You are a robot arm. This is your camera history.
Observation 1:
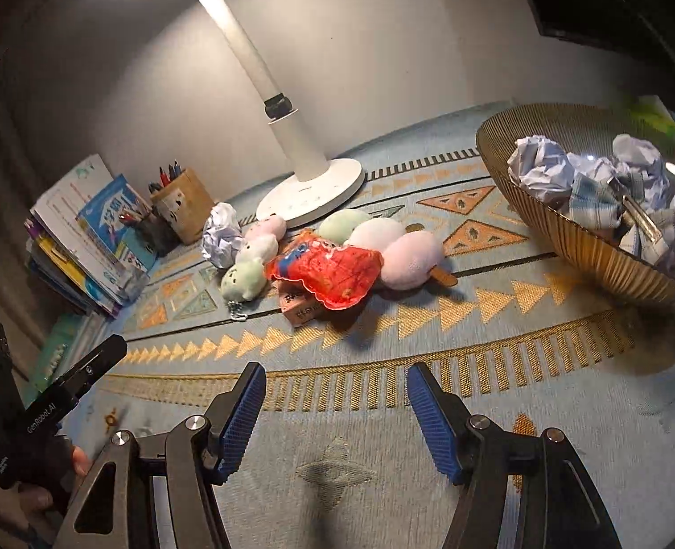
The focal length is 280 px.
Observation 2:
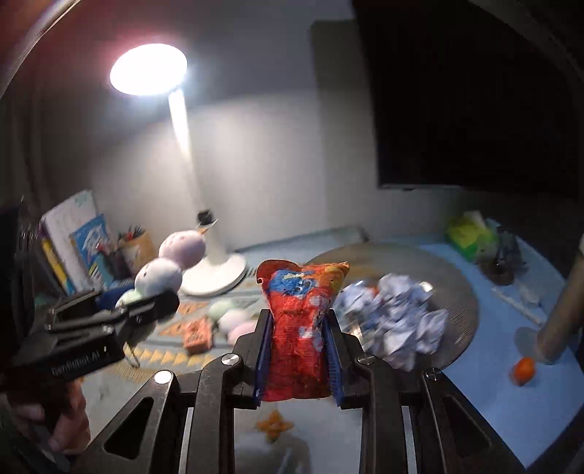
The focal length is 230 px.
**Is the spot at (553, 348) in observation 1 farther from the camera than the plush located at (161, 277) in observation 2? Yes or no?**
No

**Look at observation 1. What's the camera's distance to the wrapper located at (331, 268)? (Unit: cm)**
18.0 cm

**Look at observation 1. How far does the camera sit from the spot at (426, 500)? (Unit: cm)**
9.3 cm

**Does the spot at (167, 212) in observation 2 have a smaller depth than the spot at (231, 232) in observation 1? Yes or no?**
No

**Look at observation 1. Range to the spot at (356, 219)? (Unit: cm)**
23.1 cm

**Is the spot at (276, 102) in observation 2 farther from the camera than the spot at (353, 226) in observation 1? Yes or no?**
Yes

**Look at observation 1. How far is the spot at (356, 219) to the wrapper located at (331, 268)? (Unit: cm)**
7.0 cm

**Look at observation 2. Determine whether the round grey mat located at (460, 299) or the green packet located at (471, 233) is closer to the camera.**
The round grey mat

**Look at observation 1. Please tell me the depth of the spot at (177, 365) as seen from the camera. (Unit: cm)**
23.7 cm

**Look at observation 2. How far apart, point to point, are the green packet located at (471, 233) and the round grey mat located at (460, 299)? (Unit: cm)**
26.2 cm

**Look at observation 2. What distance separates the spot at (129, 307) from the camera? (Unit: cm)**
11.6 cm

